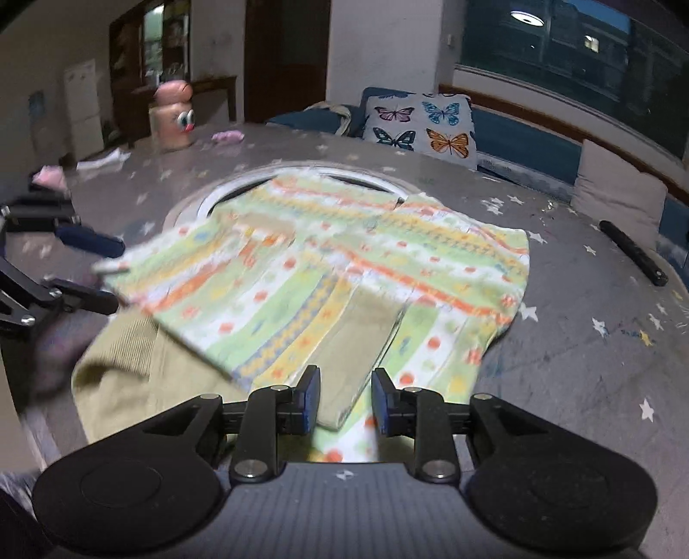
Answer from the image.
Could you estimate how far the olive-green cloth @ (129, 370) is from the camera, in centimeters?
about 14.6 cm
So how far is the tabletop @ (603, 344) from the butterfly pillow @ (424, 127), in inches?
about 61.1 in
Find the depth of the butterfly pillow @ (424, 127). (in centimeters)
about 144.8 cm
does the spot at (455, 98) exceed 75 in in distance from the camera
no
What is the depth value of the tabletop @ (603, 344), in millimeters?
about 209 mm
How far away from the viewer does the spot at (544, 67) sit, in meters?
about 1.589 m
